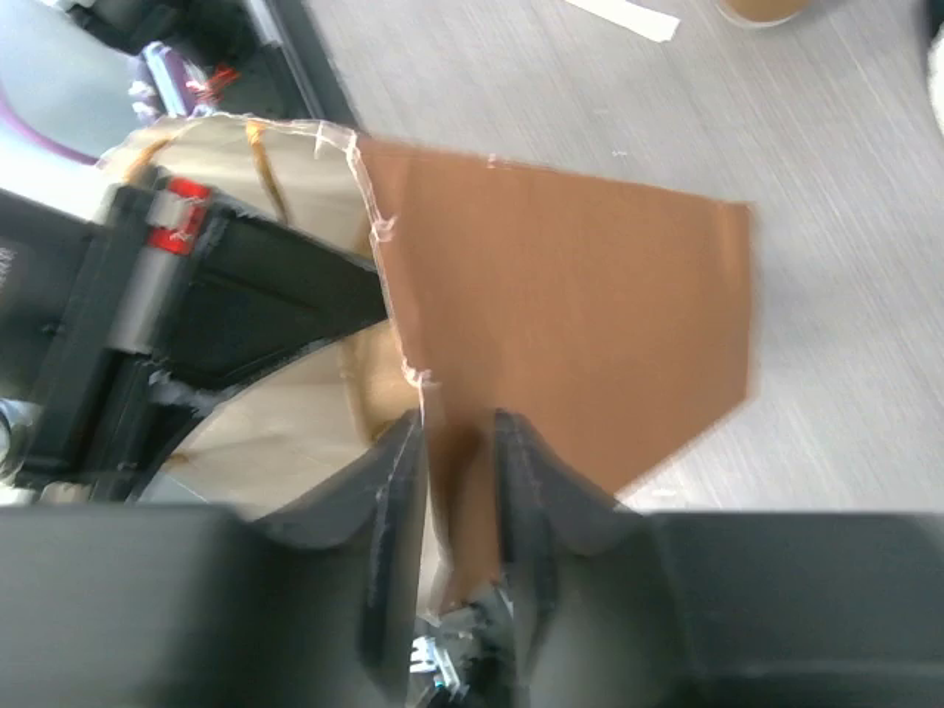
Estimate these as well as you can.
Operator: Tell me the sideways distance I'd have to cover to line up with the white paper strip at (657, 25).
Robot: 13.2 cm right, approximately.
Operator: Tool tip moves 70 cm along its heading. Still short of the white paper strip at (657, 25) afterwards? Write 1 for yes and 0 for no.
Robot: 0
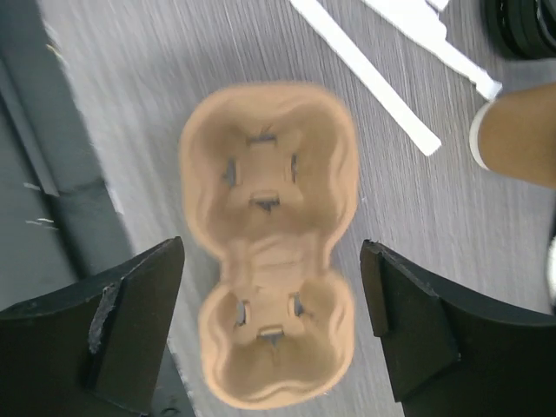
Operator: Tell me the sideways distance I'd have to cover to line up with the tan pulp cup carrier at (269, 160).
Robot: 0.4 cm left, approximately.
Operator: Tool tip moves 10 cm along its heading. Still short of the tan pulp cup carrier at (269, 160) afterwards? Write 1 for yes and 0 for no.
Robot: 0
